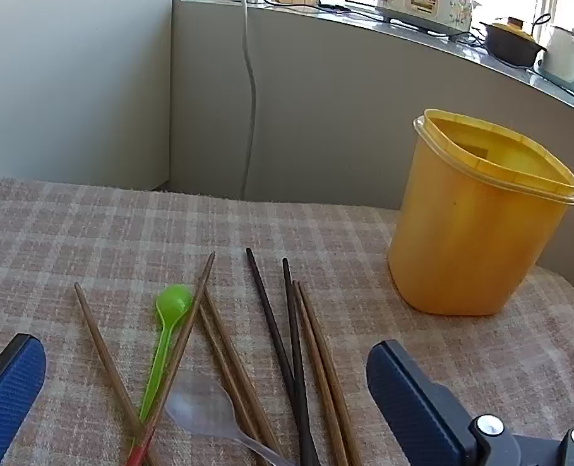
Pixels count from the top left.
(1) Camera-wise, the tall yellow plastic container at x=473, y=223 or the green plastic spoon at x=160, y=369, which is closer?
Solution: The green plastic spoon
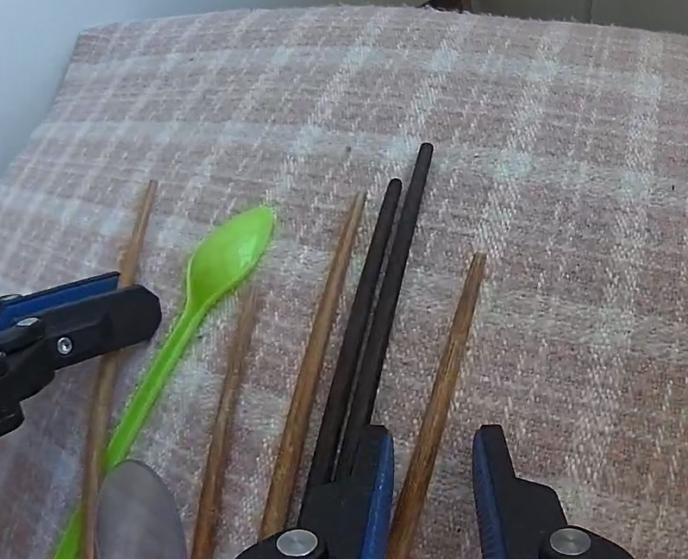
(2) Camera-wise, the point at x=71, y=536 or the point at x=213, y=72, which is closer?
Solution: The point at x=71, y=536
